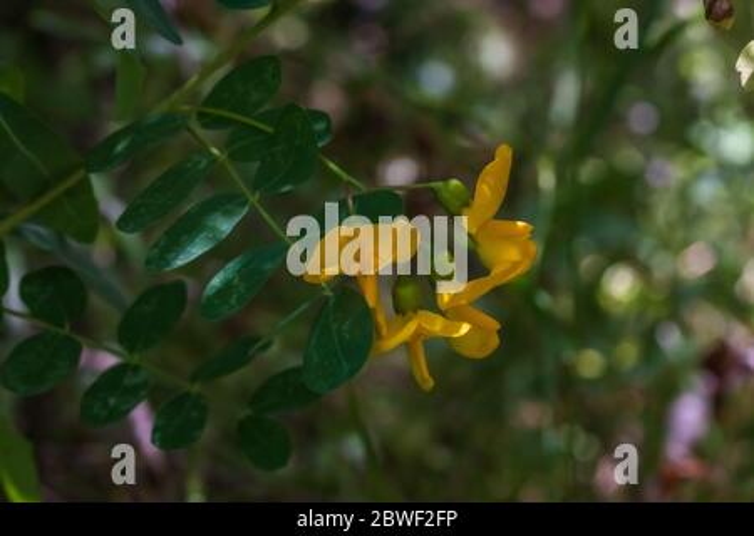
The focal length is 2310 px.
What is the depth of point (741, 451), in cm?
51.4
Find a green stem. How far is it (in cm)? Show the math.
Location: (270, 129)
Endpoints: (181, 106), (366, 186)
Size in pixels = √((366 - 181)² + (186 - 106)²) = 202 px
Real size ≈ 3.0 cm
Depth = focal length × real size / size in pixels = 2310 × 3.0 / 202 = 34.3 cm
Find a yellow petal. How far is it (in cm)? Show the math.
Location: (362, 250)
Endpoints: (307, 265), (419, 233)
Size in pixels = √((419 - 307)² + (265 - 233)²) = 116 px
Real size ≈ 1.7 cm
Depth = focal length × real size / size in pixels = 2310 × 1.7 / 116 = 33.9 cm
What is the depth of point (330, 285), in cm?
34.6
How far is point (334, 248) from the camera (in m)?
0.33
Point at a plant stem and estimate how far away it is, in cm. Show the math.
Location: (240, 183)
Endpoints: (193, 126), (290, 243)
Size in pixels = √((290 - 193)² + (243 - 126)²) = 152 px
Real size ≈ 2.3 cm
Depth = focal length × real size / size in pixels = 2310 × 2.3 / 152 = 35.0 cm
